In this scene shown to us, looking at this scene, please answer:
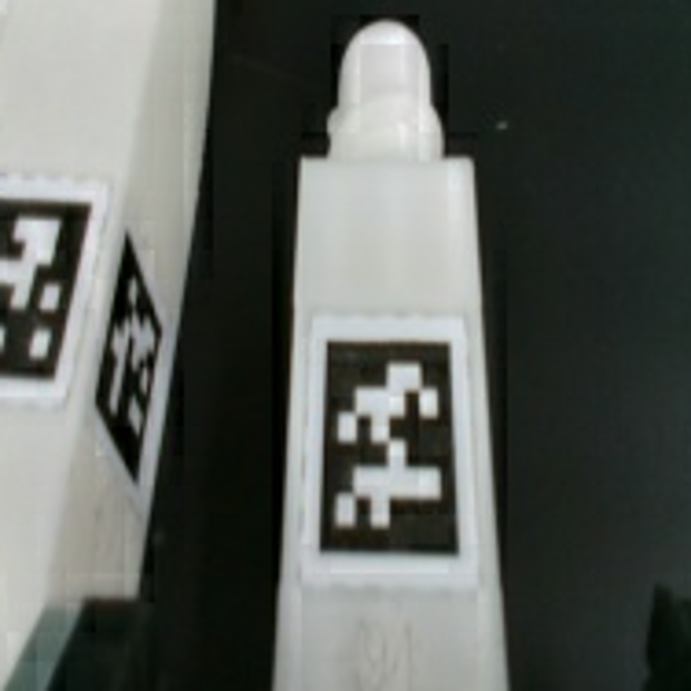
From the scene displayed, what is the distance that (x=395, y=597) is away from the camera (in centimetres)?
7.7

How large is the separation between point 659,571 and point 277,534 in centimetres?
7.2

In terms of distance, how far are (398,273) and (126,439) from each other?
0.048m

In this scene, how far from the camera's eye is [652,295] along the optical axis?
0.409 feet

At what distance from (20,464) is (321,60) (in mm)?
92

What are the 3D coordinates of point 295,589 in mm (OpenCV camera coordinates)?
(-7, 18, 78)

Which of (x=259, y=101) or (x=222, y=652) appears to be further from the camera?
(x=259, y=101)

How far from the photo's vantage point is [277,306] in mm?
127

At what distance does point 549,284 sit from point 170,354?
81 mm

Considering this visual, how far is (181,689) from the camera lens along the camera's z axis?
0.104 m

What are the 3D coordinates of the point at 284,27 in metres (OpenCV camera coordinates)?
(-0.016, -0.047, 0.153)

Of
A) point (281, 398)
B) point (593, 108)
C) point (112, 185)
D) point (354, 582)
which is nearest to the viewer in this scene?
point (354, 582)

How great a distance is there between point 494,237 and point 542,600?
47mm

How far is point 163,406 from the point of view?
0.373 feet

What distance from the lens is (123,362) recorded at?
3.84 inches

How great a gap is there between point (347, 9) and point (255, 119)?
0.032 meters

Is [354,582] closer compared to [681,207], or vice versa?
[354,582]

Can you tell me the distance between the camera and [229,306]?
12.8 centimetres

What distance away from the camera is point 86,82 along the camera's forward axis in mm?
106

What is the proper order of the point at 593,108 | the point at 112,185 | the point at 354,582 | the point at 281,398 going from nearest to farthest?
the point at 354,582 → the point at 112,185 → the point at 281,398 → the point at 593,108

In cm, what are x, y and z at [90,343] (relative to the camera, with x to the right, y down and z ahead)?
(-3.8, 0.0, 8.9)

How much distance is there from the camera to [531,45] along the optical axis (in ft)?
0.487

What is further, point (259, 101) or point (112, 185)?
point (259, 101)
